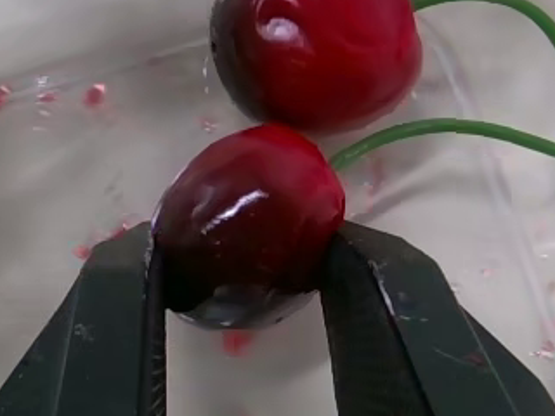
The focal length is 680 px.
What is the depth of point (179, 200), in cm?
9.4
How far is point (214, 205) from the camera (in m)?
0.09
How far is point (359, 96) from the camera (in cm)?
9.8
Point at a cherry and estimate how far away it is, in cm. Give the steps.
Pixel: (314, 45)
Edge pixels: (214, 58), (409, 3)
Size in the image = √((409 - 214)² + (58 - 3)²) = 203 px
Real size ≈ 3.0 cm
Depth = focal length × real size / size in the image = 680 × 3.0 / 203 = 10.0 cm
